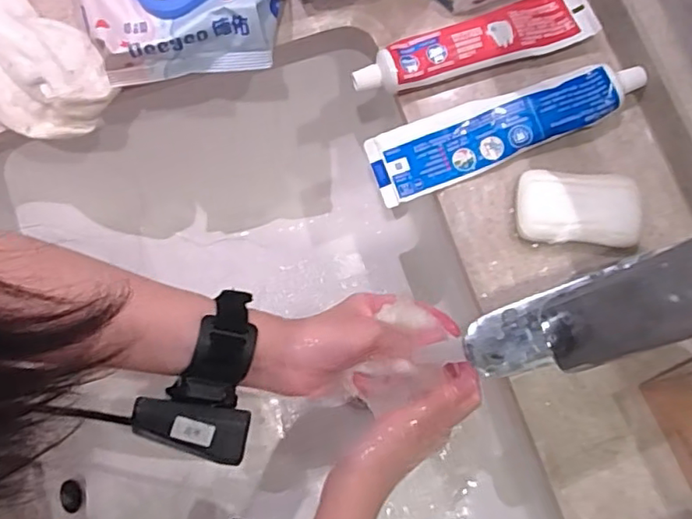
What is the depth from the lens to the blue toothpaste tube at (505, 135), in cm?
40.5
